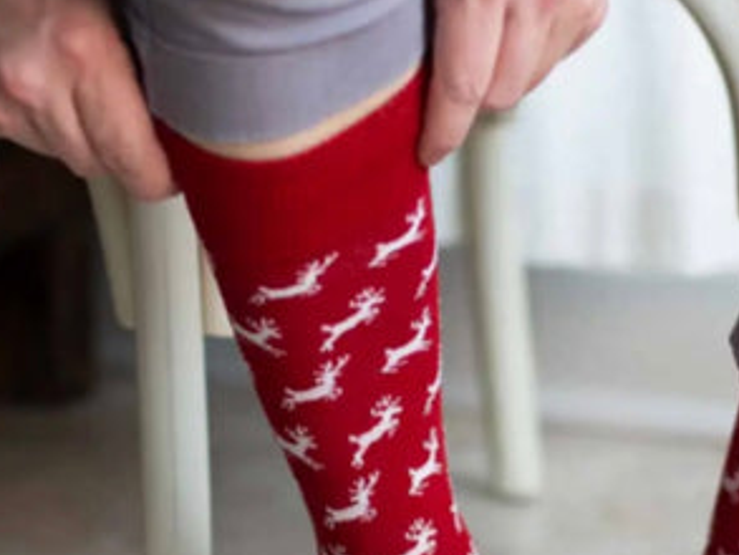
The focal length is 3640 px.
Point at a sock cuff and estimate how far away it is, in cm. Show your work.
Location: (301, 185)
Edge pixels: (192, 215), (417, 152)
Apparent size = √((417 − 192)² + (215 − 152)²) = 234 px
True size ≈ 10.3 cm
Depth = focal length × true size ÷ apparent size = 3640 × 10.3 ÷ 234 = 160.2 cm
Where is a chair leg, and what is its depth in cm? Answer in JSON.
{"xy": [175, 553], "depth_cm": 188.5}
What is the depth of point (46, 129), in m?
1.626
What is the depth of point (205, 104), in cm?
157.8
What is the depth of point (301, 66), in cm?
156.7
